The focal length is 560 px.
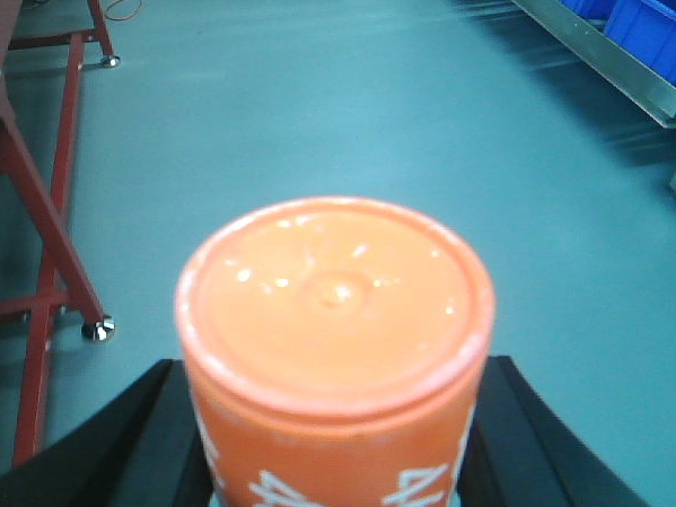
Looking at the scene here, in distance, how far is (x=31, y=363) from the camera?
1234mm

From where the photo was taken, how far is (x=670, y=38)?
1587mm

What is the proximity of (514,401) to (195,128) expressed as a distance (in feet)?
6.674

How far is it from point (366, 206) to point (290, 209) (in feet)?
0.053

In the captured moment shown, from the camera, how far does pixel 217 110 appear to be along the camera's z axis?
6.833ft

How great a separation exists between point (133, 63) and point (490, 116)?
1471mm

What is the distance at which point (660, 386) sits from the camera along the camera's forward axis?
1320 millimetres

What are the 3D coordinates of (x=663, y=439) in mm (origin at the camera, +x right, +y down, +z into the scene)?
(693, 397, 1228)

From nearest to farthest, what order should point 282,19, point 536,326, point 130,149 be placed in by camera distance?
point 536,326, point 130,149, point 282,19

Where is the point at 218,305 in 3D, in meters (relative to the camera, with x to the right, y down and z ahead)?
(-0.020, 0.009, 0.091)

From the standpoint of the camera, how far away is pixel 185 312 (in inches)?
3.60

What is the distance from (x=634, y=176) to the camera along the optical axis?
1865 mm

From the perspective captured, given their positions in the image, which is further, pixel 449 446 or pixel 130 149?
pixel 130 149

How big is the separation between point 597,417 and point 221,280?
1.357 meters

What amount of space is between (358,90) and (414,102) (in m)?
0.230

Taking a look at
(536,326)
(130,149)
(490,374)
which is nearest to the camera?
(490,374)

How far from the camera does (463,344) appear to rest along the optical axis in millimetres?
84

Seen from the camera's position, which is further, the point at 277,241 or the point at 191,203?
the point at 191,203

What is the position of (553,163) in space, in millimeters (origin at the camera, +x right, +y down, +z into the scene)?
(726, -306, 1898)

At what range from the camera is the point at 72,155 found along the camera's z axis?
73.11 inches

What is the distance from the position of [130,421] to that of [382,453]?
4.4 cm

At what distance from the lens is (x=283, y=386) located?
0.261 ft
